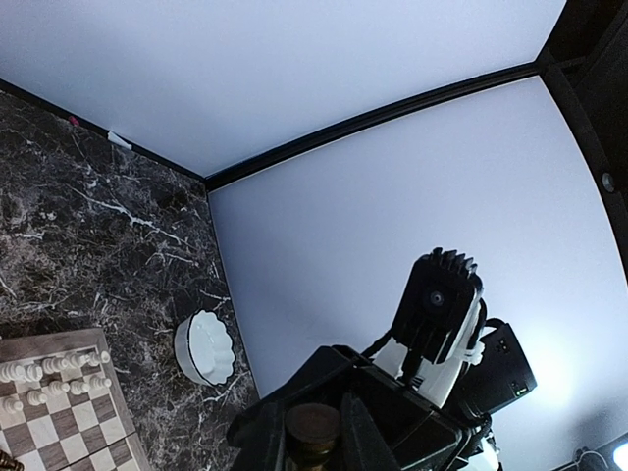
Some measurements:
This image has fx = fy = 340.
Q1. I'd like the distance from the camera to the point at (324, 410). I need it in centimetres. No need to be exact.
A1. ~8 centimetres

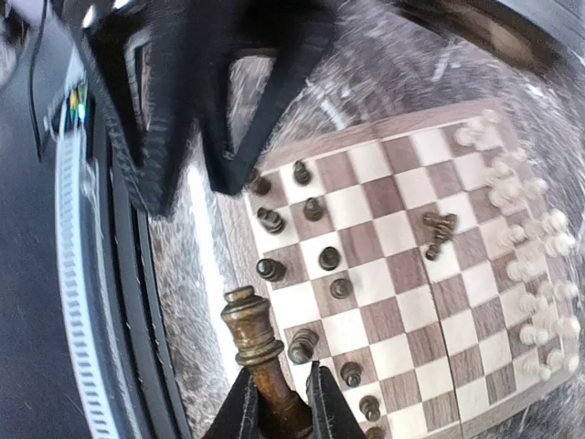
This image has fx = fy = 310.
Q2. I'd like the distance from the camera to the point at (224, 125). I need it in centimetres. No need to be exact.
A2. ~12 centimetres

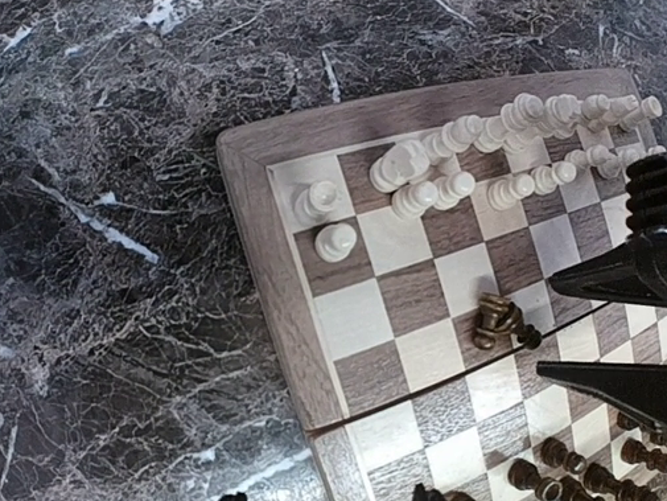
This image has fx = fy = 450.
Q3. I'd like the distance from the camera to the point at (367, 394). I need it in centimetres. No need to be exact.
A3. ~20 centimetres

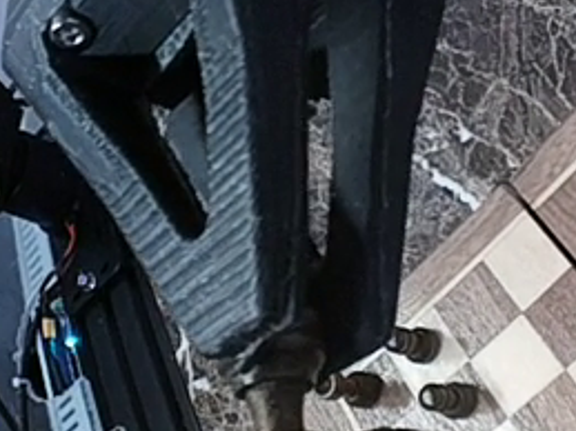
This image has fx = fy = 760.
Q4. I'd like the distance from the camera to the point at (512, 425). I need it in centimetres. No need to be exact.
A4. ~29 centimetres

